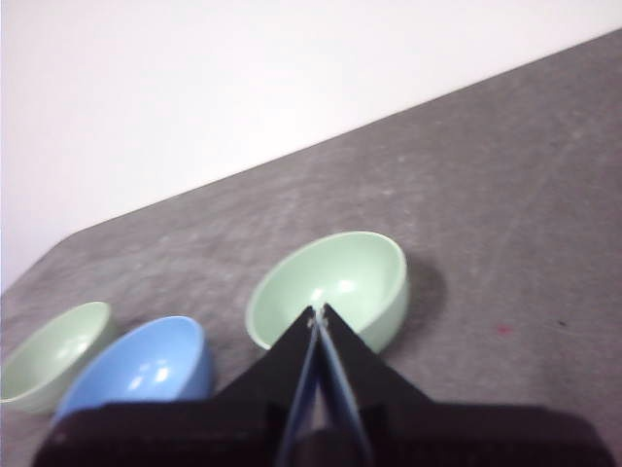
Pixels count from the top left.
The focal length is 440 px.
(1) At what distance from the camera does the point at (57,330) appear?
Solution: approx. 52.1 cm
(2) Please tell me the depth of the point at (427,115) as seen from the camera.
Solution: approx. 69.7 cm
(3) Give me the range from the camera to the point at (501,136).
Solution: approx. 53.3 cm
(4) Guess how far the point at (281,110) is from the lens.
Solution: approx. 78.9 cm
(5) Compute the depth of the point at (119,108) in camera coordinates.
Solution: approx. 83.4 cm
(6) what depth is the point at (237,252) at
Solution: approx. 58.9 cm
